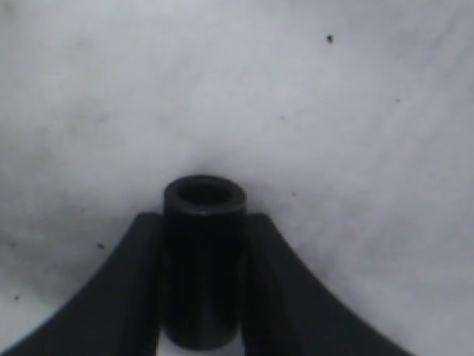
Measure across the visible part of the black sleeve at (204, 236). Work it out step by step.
Real size ≈ 3.6 cm
Opposite edges: (204, 175), (204, 350)
Size in the image = 350 − 175 = 175 px
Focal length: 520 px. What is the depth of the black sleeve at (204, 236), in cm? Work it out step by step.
Depth = focal length × real size ÷ size in the image = 520 × 3.6 ÷ 175 = 10.7 cm
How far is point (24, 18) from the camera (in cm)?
11.1
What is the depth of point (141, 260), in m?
0.09
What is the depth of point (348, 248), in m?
0.12
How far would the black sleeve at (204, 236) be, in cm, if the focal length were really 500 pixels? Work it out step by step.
Depth = focal length × real size ÷ size in the image = 500 × 3.6 ÷ 175 = 10.3 cm
